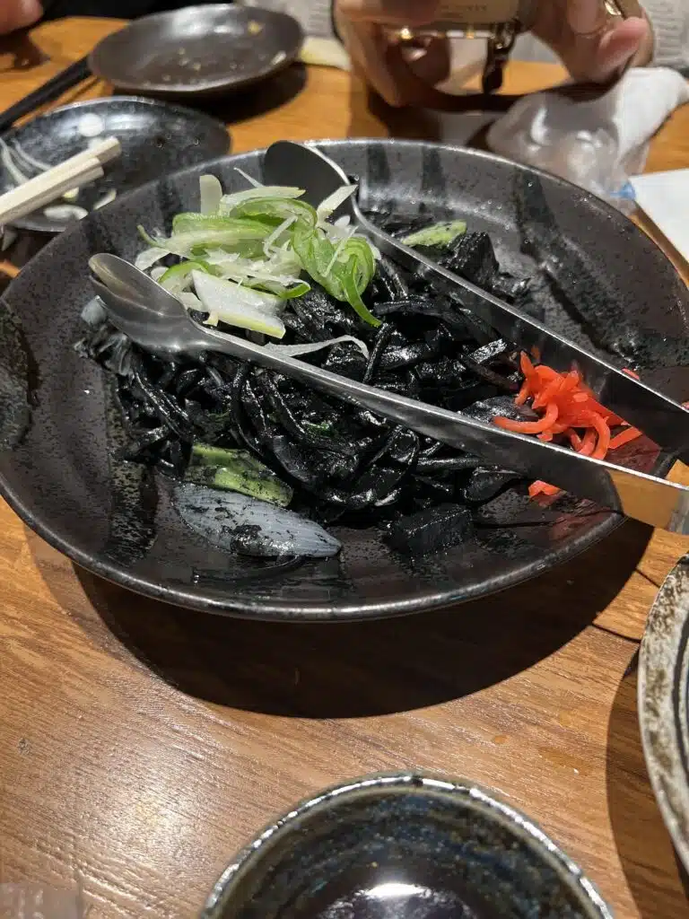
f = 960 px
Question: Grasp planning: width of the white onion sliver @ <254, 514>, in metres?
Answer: 0.020

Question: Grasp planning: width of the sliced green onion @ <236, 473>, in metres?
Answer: 0.015

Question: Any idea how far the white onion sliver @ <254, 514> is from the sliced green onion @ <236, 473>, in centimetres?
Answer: 2.2

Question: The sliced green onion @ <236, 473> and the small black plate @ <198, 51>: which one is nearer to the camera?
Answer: sliced green onion

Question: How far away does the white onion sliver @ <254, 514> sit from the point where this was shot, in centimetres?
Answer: 33.0

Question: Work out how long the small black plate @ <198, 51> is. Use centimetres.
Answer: 14.1

